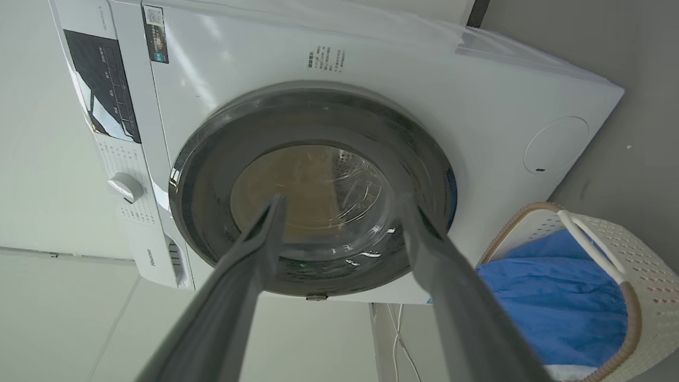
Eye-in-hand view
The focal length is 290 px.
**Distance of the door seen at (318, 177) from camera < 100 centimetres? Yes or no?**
yes

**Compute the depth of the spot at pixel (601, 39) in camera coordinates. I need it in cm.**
51.3 centimetres

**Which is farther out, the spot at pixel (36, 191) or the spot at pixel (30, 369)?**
the spot at pixel (36, 191)

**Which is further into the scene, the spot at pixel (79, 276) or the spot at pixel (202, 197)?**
the spot at pixel (79, 276)

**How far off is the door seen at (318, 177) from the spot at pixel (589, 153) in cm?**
49.8 centimetres

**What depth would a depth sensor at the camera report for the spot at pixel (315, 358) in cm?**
127.6 centimetres

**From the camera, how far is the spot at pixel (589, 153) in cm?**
52.0 centimetres

